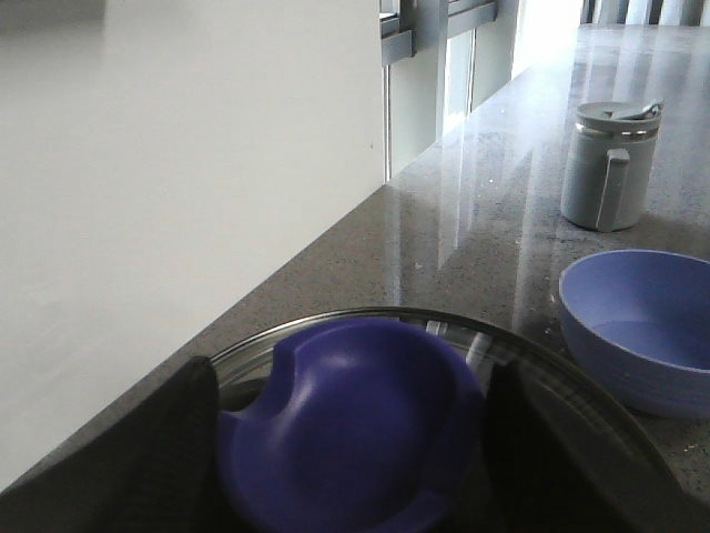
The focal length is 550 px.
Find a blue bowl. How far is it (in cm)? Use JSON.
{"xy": [635, 304], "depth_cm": 44.6}
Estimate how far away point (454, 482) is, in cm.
9.2
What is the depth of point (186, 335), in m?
0.454
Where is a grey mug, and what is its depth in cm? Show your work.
Position in the image: (610, 160)
Edge pixels: (597, 230), (620, 103)
Apparent size = sqrt((620 - 597)**2 + (230 - 103)**2) = 129 px
Actual size ~ 14.2 cm
Distance from the camera = focal length * actual size / apparent size = 550 * 14.2 / 129 = 60.5 cm
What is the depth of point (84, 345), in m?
0.366
